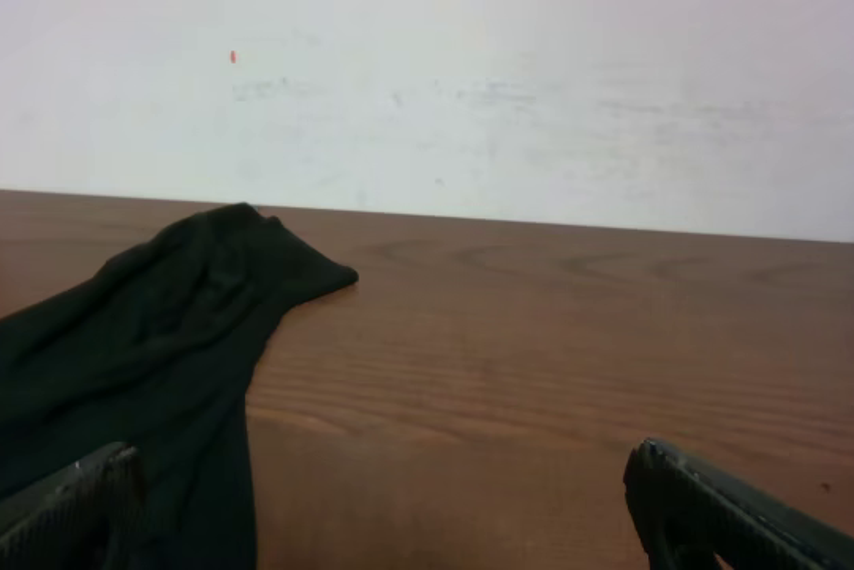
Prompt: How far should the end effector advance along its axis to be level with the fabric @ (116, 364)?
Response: ~20.0 centimeters

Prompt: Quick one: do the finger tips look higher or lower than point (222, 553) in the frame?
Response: higher

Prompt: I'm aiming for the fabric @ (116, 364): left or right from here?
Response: left

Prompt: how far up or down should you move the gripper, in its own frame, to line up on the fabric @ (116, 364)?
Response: down 11.7 centimeters

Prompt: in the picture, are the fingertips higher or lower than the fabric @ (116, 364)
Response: lower

